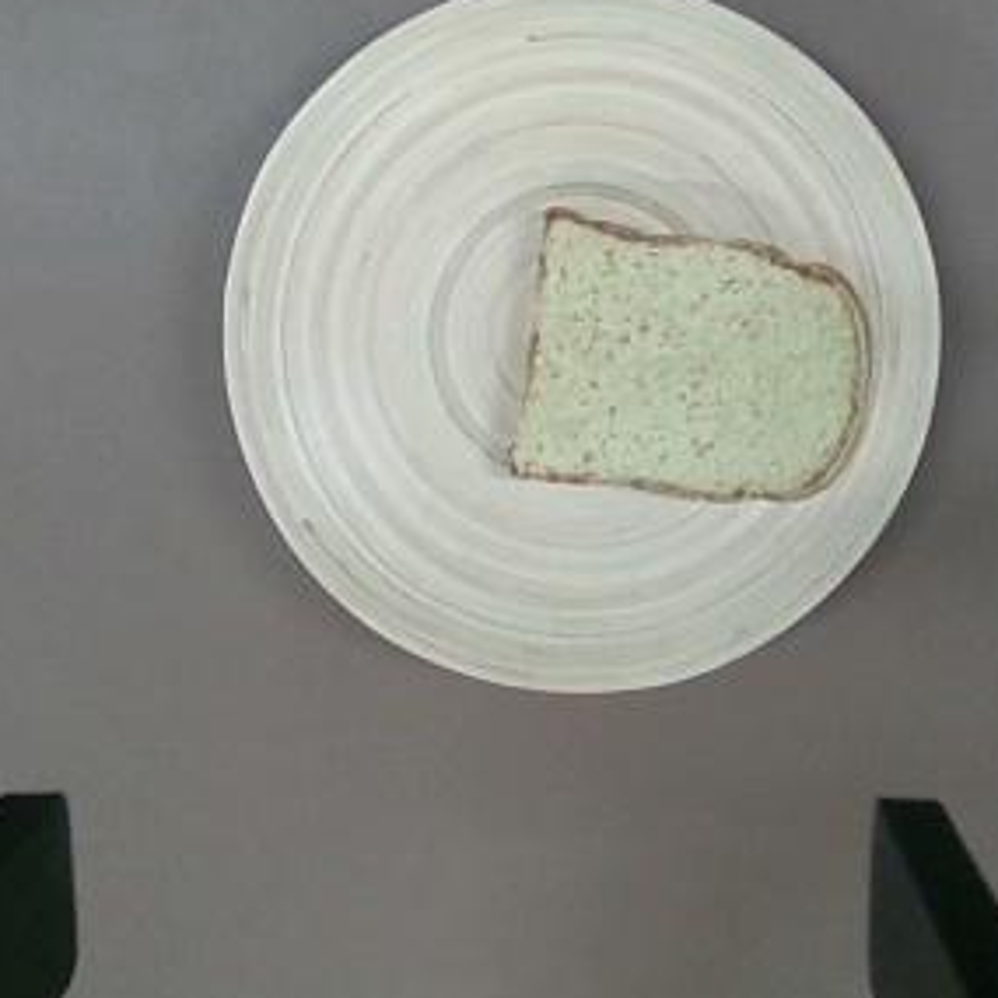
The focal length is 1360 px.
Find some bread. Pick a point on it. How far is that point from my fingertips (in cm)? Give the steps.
Where the fingertips would meet: at (472, 878), depth ≈ 16.4 cm
Bread: at (698, 365), depth ≈ 57.7 cm
Ahead = object depth - fingertip depth = 57.7 - 16.4 = 41.3 cm
Right of the fingertips ≈ 7.0 cm
Down from the fingertips ≈ -6.2 cm
Distance = √(ahead² + right² + down²) = √(41.3² + 7.0² + (-6.2)²) = 42.3 cm
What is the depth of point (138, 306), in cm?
61.2
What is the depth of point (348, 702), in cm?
63.3
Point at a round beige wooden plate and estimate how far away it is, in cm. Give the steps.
Location: (628, 103)
Edge pixels: (225, 334), (936, 334)
Size in pixels = 936 - 225 = 711 px
Real size ≈ 30.0 cm
Depth = focal length · real size / size in pixels = 1360 · 30.0 / 711 = 57.4 cm
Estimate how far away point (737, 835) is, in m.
0.636
